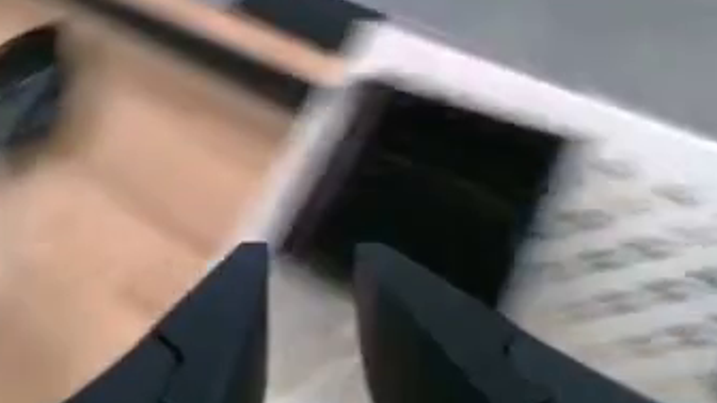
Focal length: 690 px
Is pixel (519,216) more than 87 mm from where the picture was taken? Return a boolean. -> true
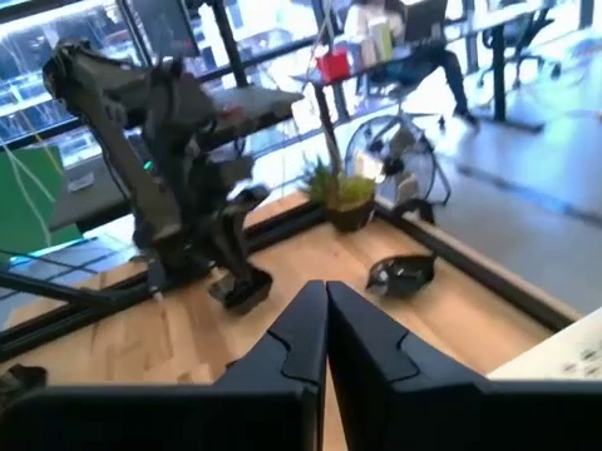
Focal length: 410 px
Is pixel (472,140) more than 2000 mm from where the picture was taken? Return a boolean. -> true
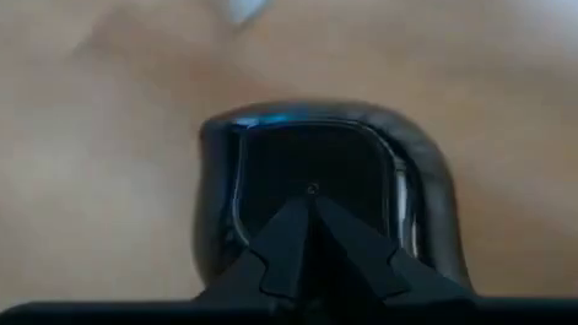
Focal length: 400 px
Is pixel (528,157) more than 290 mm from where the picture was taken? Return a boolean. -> false
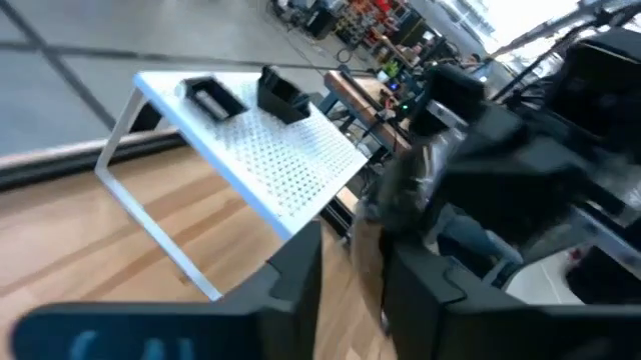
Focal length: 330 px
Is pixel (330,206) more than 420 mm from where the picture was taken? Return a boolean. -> true
